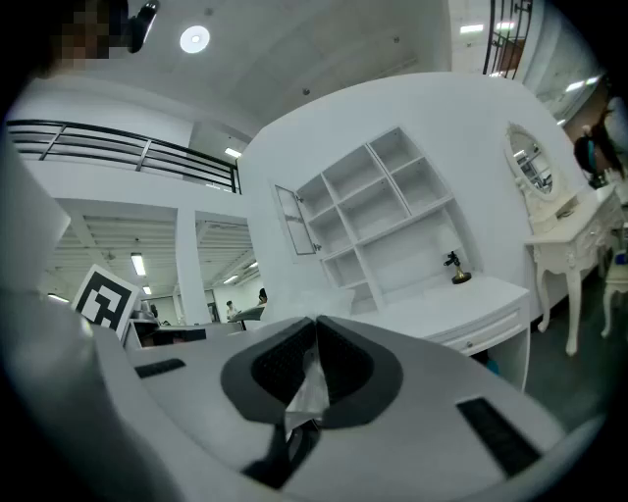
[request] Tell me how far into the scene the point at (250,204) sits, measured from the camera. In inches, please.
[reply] 87.1 in.
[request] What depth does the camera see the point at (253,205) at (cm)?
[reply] 216.7 cm.
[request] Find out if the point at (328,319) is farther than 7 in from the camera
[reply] No.
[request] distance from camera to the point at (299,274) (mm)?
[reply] 1624 mm.
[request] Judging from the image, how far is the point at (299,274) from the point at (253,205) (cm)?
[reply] 135.1 cm.
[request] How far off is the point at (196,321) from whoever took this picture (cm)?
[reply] 118.8 cm.
